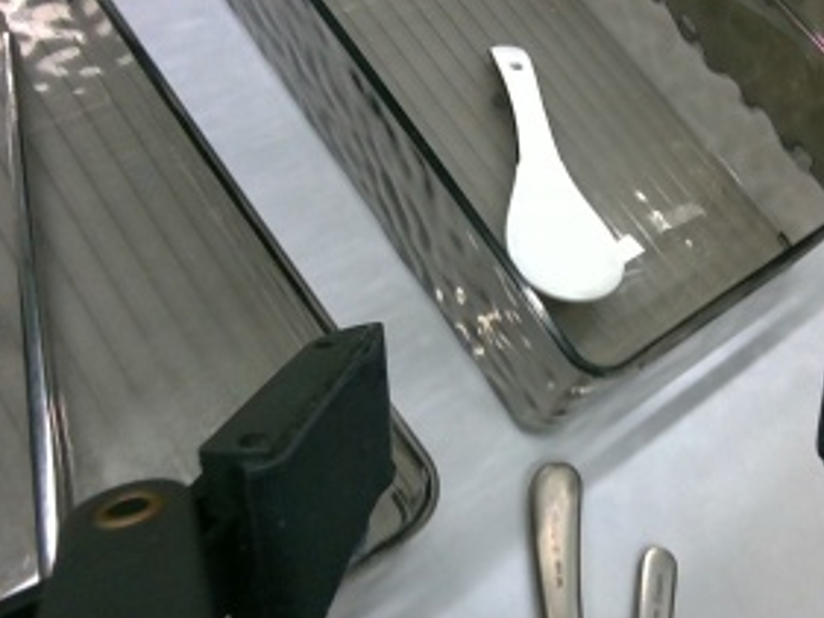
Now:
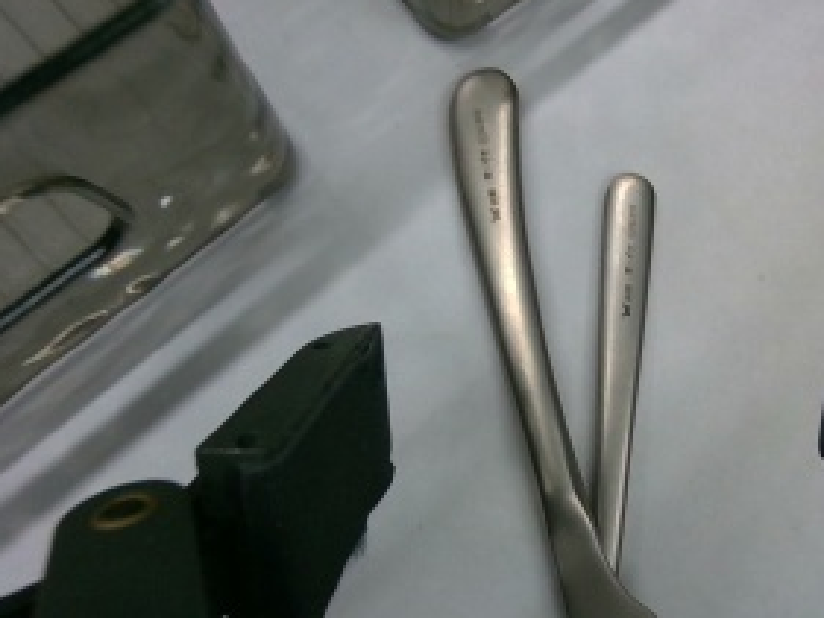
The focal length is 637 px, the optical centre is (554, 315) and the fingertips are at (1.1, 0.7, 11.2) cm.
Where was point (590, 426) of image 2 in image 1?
out of view
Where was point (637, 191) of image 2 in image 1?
[664, 563]
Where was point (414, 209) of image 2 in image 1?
[494, 566]
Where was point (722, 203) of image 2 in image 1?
[727, 575]
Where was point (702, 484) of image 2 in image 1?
out of view
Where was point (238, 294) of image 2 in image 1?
out of view
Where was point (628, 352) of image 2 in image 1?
out of view
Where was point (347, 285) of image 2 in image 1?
out of view
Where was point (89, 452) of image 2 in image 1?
out of view
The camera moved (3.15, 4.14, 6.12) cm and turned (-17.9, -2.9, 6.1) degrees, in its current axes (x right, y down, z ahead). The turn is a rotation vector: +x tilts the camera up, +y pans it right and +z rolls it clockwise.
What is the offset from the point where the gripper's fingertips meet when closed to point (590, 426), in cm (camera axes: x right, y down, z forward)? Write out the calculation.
Match in image 1: out of view, so can't triangulate
Depth ≈ 15.8 cm
Right of the camera = (x − centre x) × depth / focal length = (590 − 554) × 15.8 / 637 = 0.9 cm
Down from the camera = (y − centre y) × depth / focal length = (426 − 315) × 15.8 / 637 = 2.8 cm
Offset = (right, down, depth) − fingertips = (0.9, 2.8, 15.8) − (1.1, 0.7, 11.2) = (-0.2, 2.1, 4.6) cm
Between the fingers? no
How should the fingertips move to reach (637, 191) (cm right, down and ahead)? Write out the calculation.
Match in image 1: (664, 563)
Lens distortion: small
Without the rotation = (664, 563) rotated by (17.9, 2.9, -6.1) degrees = (704, 340)
Disparity in y = 340 − 191 = 149 px
Pixels from centre = 340 − 315 = 25 px
Depth = (focal length × move down − pixels from centre × move ahead) / disparity = (637 × 4.14 − 25 × 6.12) / 149 = (2637.18 − 153) / 149 = 2484.18 / 149 = 16.7 cm
Right of the camera = (x − centre x) × depth / focal length = (637 − 554) × 16.7 / 637 = 2.2 cm
Down from the camera = (y − centre y) × depth / focal length = (191 − 315) × 16.7 / 637 = -3.3 cm
Offset = (right, down, depth) − fingertips = (2.2, -3.3, 16.7) − (1.1, 0.7, 11.2) = (1.1, -4.0, 5.5) cm
Between the fingers? no
